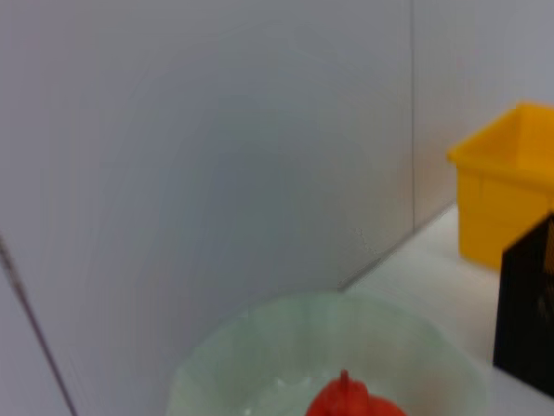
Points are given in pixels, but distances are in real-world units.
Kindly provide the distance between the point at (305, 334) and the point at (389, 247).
18.5 cm
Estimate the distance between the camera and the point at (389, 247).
61.0 cm
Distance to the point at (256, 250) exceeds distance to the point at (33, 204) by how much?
13.6 cm
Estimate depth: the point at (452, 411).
38.1 cm
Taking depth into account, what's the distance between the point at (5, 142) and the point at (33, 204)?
4.0 cm
